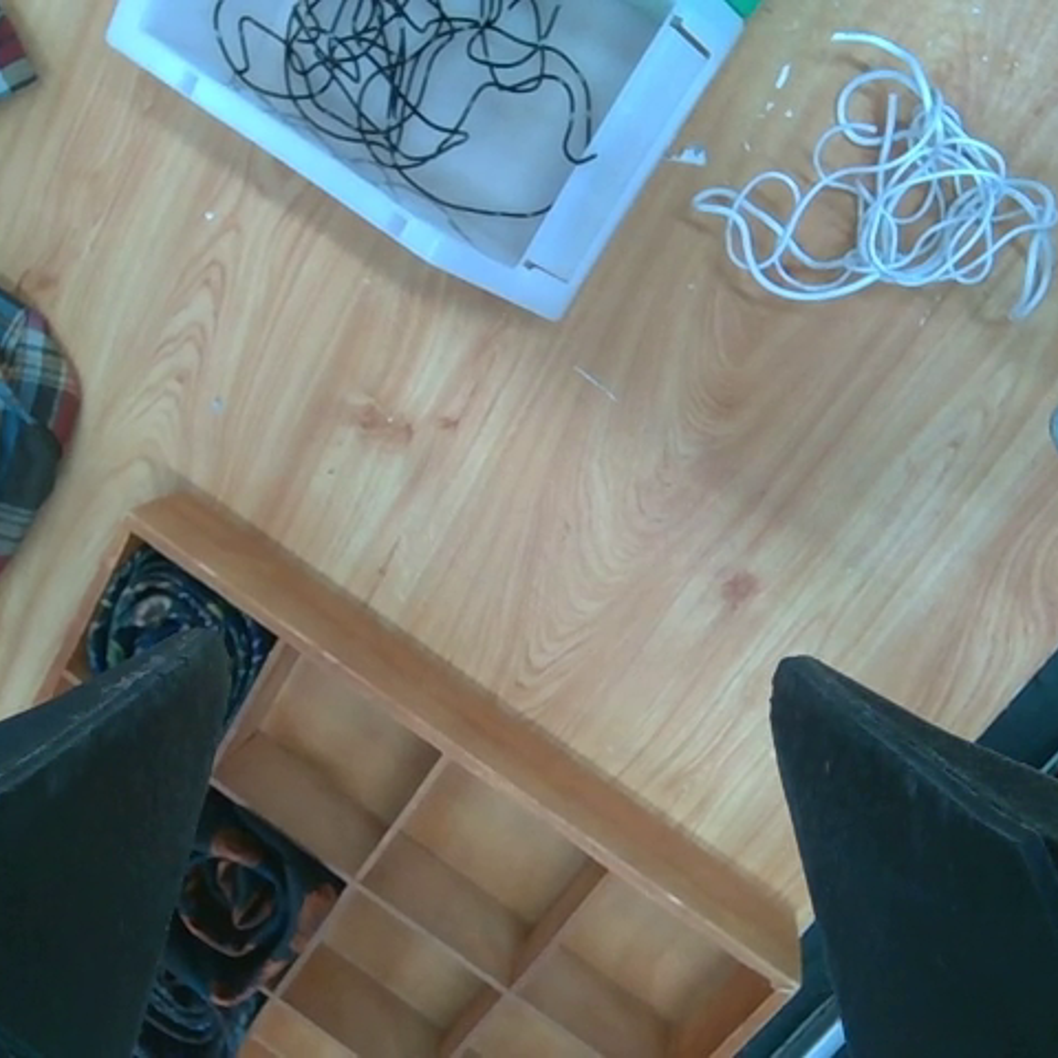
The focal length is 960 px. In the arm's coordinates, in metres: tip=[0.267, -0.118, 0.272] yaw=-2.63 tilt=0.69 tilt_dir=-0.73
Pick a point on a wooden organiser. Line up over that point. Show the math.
Wooden organiser: pixel (543, 931)
Spot straight below the gripper: (669, 452)
Offset right in the image ≈ -0.044 m
Offset up in the image ≈ -0.222 m
Image right, in the arm's axes = (cos(yaw), sin(yaw)) = (cos(-2.63), sin(-2.63)) = (-0.872, -0.490)
Image up, in the arm's axes = (-sin(yaw), cos(yaw)) = (0.490, -0.872)
Move = offset right × image right + offset up × image up = -0.044 × (-0.872, -0.490) + (-0.222) × (0.490, -0.872) = (-0.070, 0.215) m
Target = tip + move = (0.267, -0.118) + (-0.070, 0.215) = (0.197, 0.097) m
Length of the move = √((-0.070)² + 0.215²) = 0.226 m
Already lined up (within 0.02 m)? 0.226 ≥ 0.02, so no
